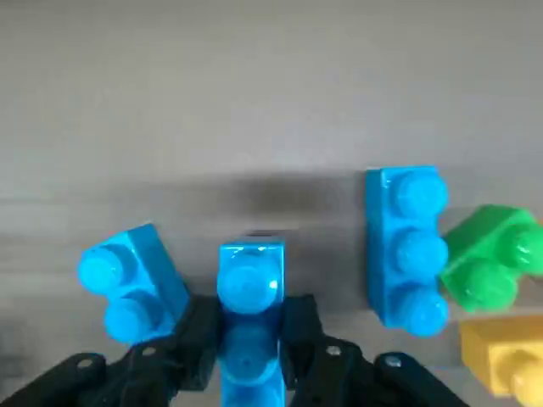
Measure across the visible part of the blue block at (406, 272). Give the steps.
Actual span ≈ 9.0 cm
Edges: (406, 167), (406, 330)
Span in pixels = 330 - 167 = 163 px
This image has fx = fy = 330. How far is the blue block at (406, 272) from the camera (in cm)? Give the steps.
Distance = focal length × actual span / span in pixels = 330 × 9.0 / 163 = 18.2 cm
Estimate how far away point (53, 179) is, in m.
0.235
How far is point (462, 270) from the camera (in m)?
0.185
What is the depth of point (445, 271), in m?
0.192
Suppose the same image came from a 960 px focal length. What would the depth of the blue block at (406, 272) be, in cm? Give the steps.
Distance = focal length × actual span / span in pixels = 960 × 9.0 / 163 = 53.0 cm
